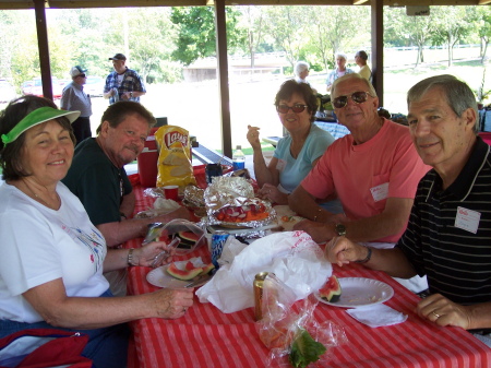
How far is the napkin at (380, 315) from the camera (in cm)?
137.3
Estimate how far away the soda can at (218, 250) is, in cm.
176.7
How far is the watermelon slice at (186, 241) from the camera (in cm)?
206.8
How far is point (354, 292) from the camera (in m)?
1.538
